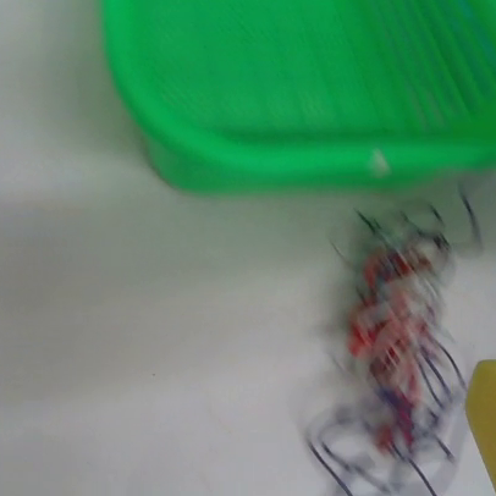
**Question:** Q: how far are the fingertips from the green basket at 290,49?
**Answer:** 32.0 centimetres.

